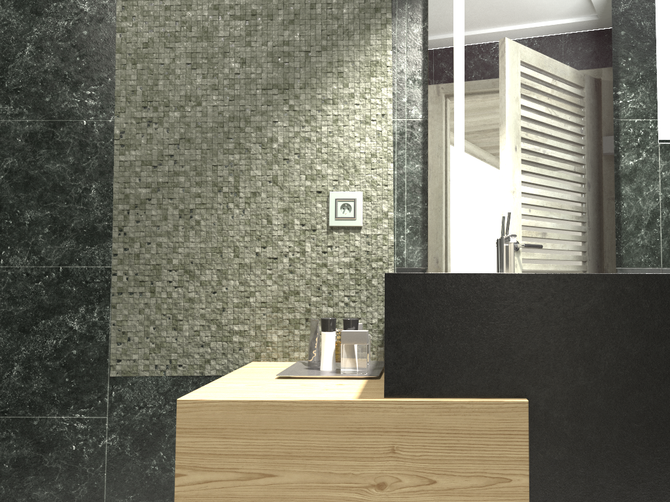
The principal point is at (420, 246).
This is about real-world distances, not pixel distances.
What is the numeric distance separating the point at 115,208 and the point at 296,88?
81cm

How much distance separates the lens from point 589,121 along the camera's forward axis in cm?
209

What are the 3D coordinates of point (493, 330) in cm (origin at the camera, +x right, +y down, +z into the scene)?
(19, 22, 148)

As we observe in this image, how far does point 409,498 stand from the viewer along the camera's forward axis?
144cm

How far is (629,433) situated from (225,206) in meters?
1.56

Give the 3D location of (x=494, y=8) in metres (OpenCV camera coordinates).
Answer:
(0.28, -0.88, 2.11)

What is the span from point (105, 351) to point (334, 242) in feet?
3.05

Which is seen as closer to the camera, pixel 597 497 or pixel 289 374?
pixel 597 497

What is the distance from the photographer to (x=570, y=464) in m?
1.46

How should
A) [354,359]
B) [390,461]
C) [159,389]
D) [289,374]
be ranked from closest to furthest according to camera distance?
[390,461] → [289,374] → [159,389] → [354,359]

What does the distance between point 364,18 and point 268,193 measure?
2.46 ft

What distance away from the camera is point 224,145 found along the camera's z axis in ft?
7.00

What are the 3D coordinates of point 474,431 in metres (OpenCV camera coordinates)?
(0.14, 0.47, 1.44)

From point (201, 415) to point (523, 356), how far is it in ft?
2.74

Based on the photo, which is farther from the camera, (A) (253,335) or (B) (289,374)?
(A) (253,335)

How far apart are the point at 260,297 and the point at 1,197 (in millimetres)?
1041

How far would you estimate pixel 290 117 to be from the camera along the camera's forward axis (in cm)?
214

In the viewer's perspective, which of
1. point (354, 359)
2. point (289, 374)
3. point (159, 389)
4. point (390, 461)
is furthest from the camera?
point (354, 359)

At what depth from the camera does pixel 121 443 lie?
6.82 feet

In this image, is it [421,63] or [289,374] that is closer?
[289,374]

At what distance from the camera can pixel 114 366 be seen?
2.09 meters

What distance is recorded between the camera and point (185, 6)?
7.10 feet

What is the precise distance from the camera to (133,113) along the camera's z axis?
2143 mm
